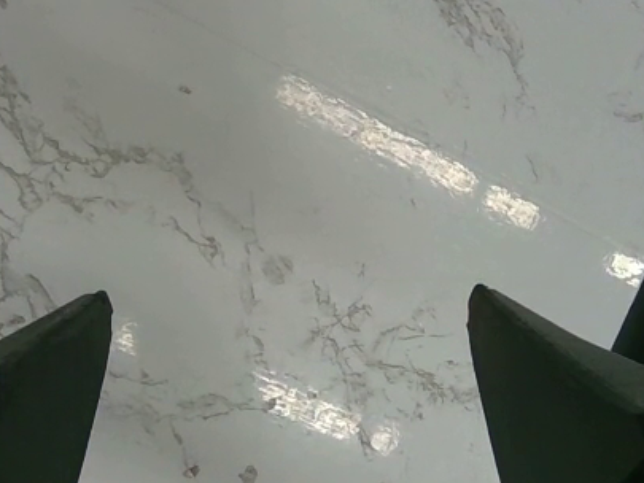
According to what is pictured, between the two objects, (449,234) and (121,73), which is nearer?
(121,73)

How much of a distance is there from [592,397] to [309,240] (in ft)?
0.626

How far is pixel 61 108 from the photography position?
0.246m

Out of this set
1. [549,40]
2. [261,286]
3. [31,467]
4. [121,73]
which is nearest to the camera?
[31,467]

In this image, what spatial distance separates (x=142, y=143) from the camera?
10.01 inches

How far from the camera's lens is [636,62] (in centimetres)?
30.4

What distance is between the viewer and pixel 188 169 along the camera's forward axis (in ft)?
0.851

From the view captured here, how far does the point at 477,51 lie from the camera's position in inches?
11.22

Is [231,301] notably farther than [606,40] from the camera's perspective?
No

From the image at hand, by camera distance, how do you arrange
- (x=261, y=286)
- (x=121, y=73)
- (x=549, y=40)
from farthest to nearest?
(x=549, y=40) → (x=261, y=286) → (x=121, y=73)

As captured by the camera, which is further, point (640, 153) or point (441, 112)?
point (640, 153)

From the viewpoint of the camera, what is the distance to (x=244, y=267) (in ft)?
0.881

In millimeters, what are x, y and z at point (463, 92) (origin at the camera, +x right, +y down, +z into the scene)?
(64, -68, 285)

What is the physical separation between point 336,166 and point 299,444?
0.125 m

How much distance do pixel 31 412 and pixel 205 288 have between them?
6.40 inches

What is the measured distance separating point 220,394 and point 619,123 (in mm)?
227

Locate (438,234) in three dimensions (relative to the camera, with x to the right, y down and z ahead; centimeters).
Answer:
(5.3, -0.3, 28.8)

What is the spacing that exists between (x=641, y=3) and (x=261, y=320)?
0.772 ft

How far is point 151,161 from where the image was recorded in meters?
0.256

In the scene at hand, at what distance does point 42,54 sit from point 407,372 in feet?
0.683

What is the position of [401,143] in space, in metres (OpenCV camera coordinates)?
(0.035, -0.044, 0.280)

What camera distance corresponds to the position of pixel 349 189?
0.907 ft

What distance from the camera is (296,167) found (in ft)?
0.886
